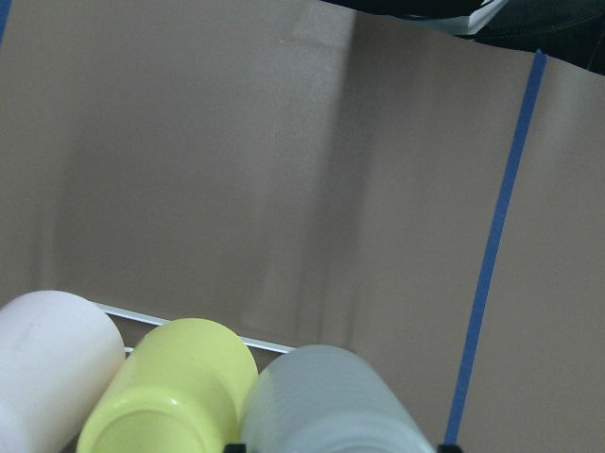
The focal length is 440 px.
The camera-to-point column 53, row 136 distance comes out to 31.9 centimetres.
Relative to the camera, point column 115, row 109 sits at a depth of 32.3 centimetres.
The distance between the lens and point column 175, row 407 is 16.7 centimetres.
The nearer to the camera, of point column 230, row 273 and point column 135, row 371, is point column 135, row 371.
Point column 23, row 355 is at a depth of 18.5 centimetres.
